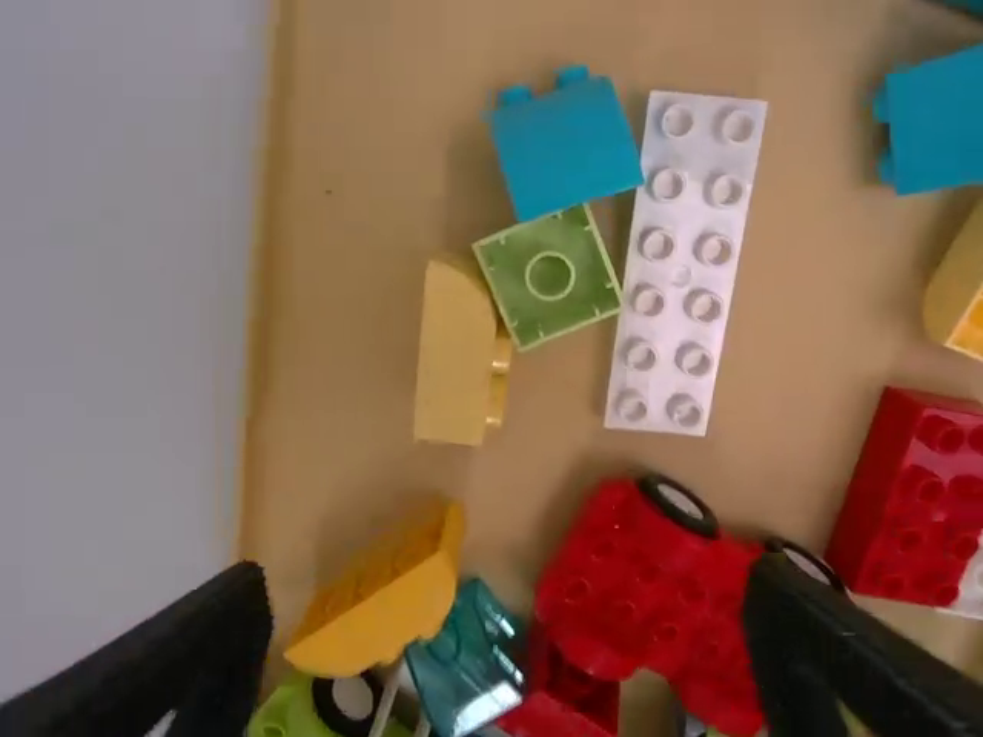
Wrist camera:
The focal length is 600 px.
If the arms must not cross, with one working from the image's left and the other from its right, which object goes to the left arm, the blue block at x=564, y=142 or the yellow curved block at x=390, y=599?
The yellow curved block.
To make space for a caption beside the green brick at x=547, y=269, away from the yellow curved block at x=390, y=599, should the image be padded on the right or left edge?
Right.
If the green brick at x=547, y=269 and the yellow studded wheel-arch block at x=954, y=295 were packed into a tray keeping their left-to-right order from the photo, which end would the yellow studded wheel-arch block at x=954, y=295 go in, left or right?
Right.
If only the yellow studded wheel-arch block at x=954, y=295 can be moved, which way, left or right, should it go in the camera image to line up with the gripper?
Left.
